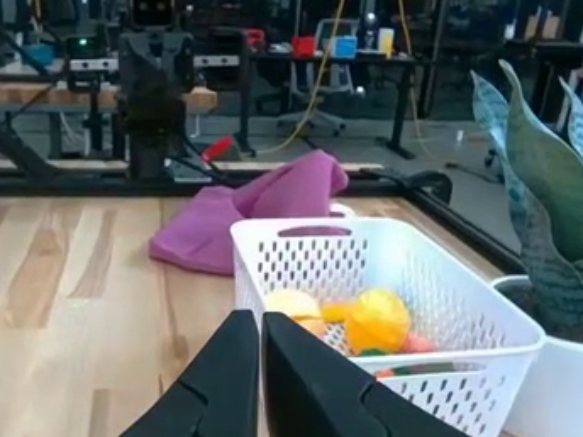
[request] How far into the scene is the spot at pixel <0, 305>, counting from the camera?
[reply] In camera coordinates, the spot at pixel <0, 305> has a depth of 46.3 cm.
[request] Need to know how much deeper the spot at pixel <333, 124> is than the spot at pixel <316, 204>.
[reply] In this image, the spot at pixel <333, 124> is behind the spot at pixel <316, 204> by roughly 416.4 cm.
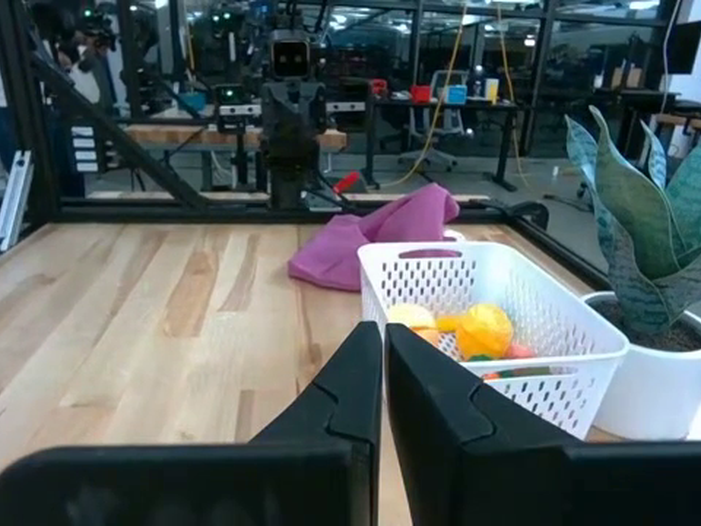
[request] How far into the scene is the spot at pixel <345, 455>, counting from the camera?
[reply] In camera coordinates, the spot at pixel <345, 455> has a depth of 3.4 cm.
